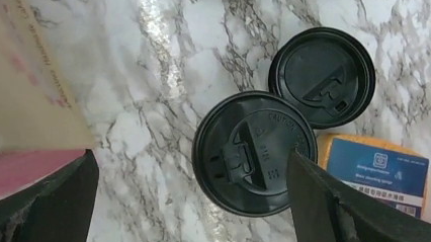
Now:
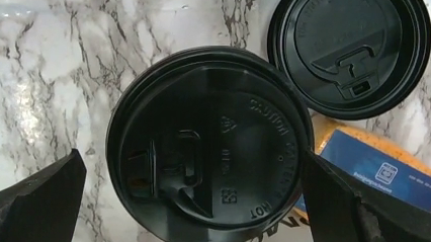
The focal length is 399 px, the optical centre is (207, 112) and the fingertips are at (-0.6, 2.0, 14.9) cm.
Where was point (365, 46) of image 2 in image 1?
[333, 78]
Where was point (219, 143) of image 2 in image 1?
[258, 144]
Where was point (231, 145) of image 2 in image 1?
[266, 143]
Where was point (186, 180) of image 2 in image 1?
[245, 171]
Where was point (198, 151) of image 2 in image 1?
[248, 152]
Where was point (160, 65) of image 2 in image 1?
[211, 111]
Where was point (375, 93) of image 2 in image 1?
[352, 107]
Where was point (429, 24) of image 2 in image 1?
[367, 53]
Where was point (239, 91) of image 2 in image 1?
[261, 111]
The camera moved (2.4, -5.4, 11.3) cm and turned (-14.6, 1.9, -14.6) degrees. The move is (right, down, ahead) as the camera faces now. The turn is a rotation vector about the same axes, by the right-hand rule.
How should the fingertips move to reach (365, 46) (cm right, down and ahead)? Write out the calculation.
Match in image 1: (333, 78)
Lens distortion: small
Corrected for the turn = (333, 78) rotated by (14.6, -1.9, 14.6) degrees = (342, 6)
Parallax in y = 6 - 46 = -40 px
Pixels from centre = 6 - 112 = -106 px
Depth = (focal length * move down - pixels from centre * move ahead) / parallax = (399 * (-5.4) - (-106) * 11.3) / (-40) = (-2154.6 - (-1197.8)) / (-40) = -956.8 / (-40) = 23.9 cm
Right of the camera = (x - centre x) * depth / focal length = (365 - 207) * 23.9 / 399 = 9.5 cm
Down from the camera = (y - centre y) * depth / focal length = (46 - 112) * 23.9 / 399 = -4.0 cm
From the fingertips = (right, down, depth) - fingertips = (9.5, -4.0, 23.9) - (-0.6, 2.0, 14.9) = (10.1, -6.0, 9.0) cm
Would the fingertips close on that exact spot? no
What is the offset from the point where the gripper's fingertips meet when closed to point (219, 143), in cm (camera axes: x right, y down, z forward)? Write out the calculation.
Match in image 1: (258, 144)
Lens distortion: small
Corrected for the turn = (258, 144) rotated by (14.6, -1.9, 14.6) degrees = (248, 53)
Parallax in y = 53 - 143 = -90 px
Pixels from centre = 53 - 112 = -59 px
Depth = (focal length * move down - pixels from centre * move ahead) / parallax = (399 * (-5.4) - (-59) * 11.3) / (-90) = (-2154.6 - (-666.7)) / (-90) = -1487.9 / (-90) = 16.5 cm
Right of the camera = (x - centre x) * depth / focal length = (219 - 207) * 16.5 / 399 = 0.5 cm
Down from the camera = (y - centre y) * depth / focal length = (143 - 112) * 16.5 / 399 = 1.3 cm
From the fingertips = (right, down, depth) - fingertips = (0.5, 1.3, 16.5) - (-0.6, 2.0, 14.9) = (1.1, -0.7, 1.6) cm
Would the fingertips close on that exact spot? maybe
